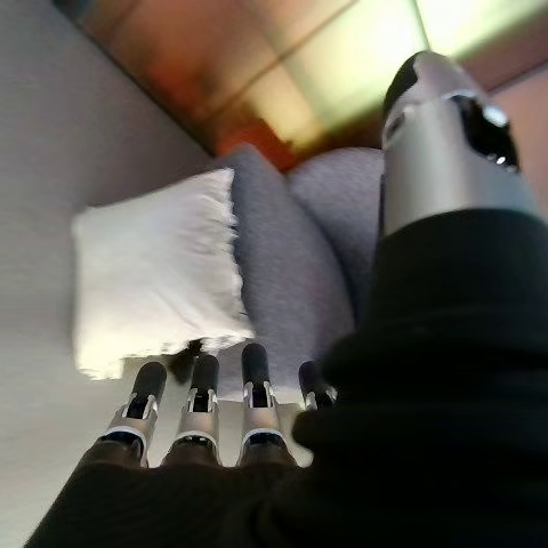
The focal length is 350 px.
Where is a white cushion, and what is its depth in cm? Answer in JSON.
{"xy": [159, 282], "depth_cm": 71.3}
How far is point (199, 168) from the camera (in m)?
1.42
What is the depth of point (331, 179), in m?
1.03
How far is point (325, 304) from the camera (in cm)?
97.6
